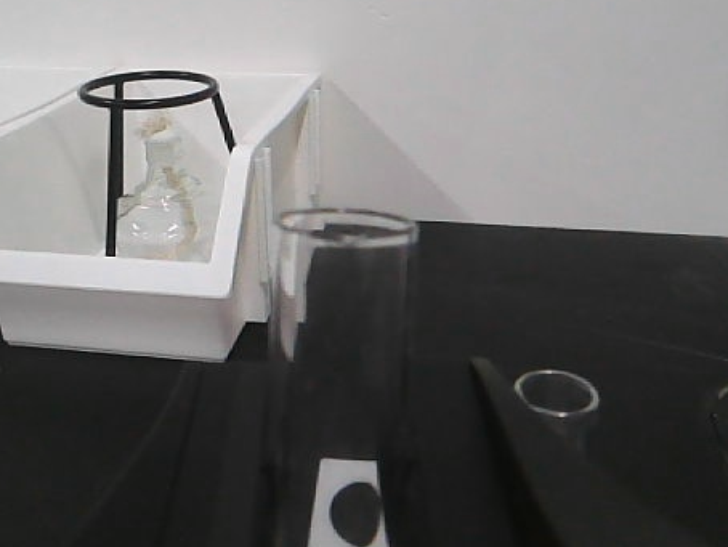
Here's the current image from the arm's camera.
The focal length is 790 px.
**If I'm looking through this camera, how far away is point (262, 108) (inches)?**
22.2 inches

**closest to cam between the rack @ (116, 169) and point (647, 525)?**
Point (647, 525)

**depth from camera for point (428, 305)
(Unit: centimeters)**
48.7 centimeters

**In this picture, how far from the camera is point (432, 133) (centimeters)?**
57.9 centimeters

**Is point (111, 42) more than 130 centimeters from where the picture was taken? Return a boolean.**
False

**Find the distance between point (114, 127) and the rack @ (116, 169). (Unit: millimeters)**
26 millimeters

